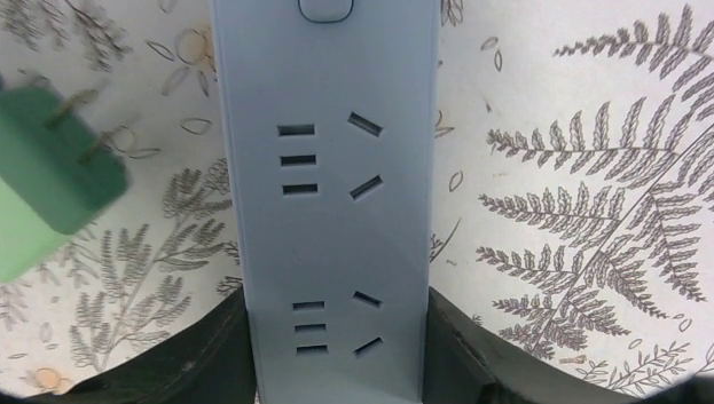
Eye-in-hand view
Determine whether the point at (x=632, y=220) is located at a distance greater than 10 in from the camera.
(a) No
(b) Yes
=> a
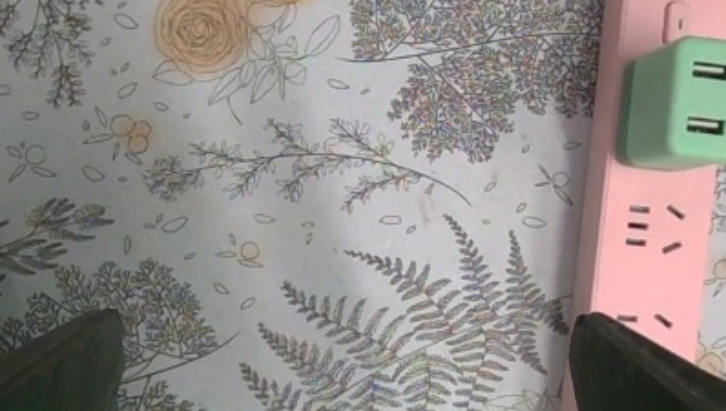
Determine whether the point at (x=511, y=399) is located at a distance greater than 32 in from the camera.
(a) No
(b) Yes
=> a
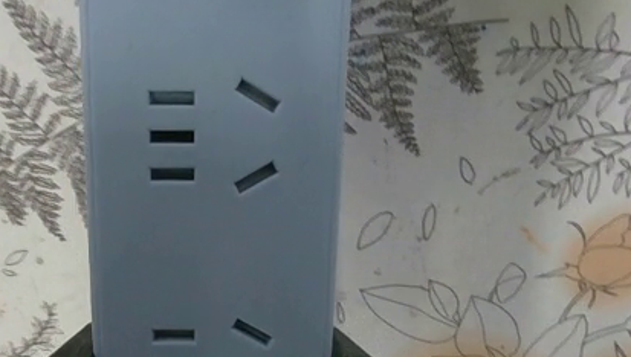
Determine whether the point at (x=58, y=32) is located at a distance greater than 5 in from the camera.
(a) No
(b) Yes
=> b
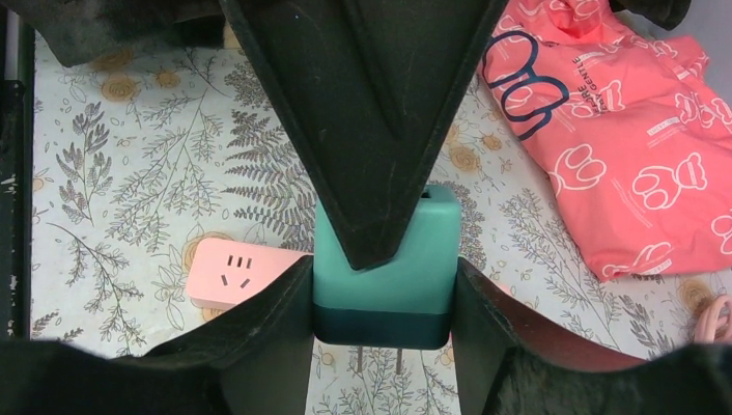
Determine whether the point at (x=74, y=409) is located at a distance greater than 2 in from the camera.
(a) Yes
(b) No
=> b
